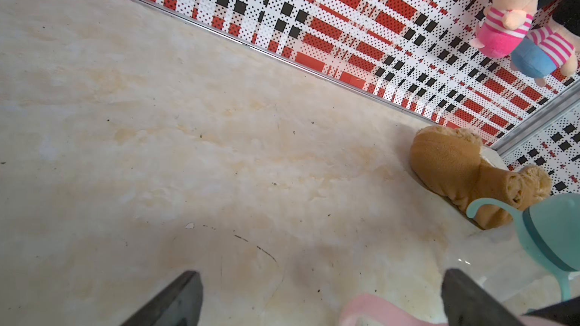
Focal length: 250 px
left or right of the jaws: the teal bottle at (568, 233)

Right.

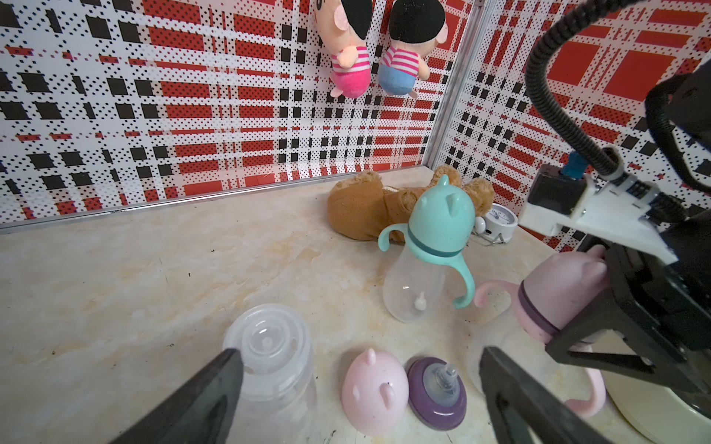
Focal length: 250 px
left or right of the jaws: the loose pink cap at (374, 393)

Right.

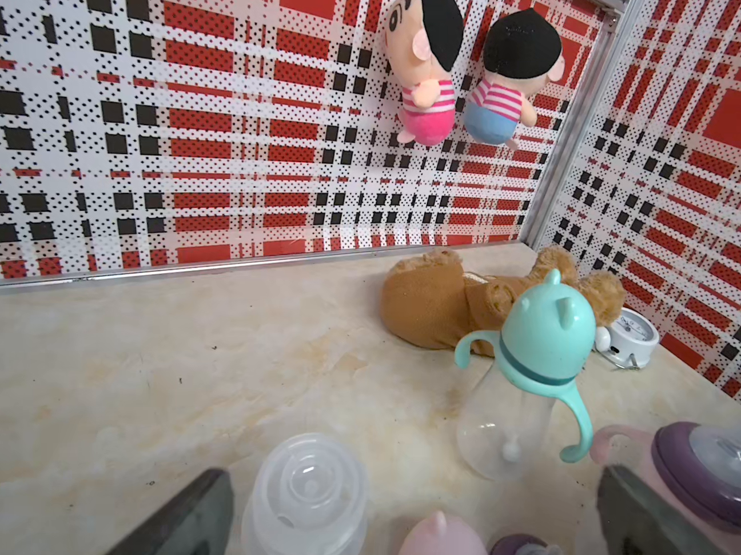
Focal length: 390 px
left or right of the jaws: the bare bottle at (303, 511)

Left.

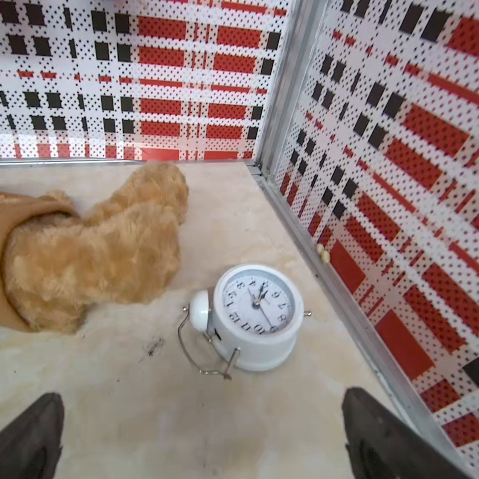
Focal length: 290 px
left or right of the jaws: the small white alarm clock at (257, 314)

Right.

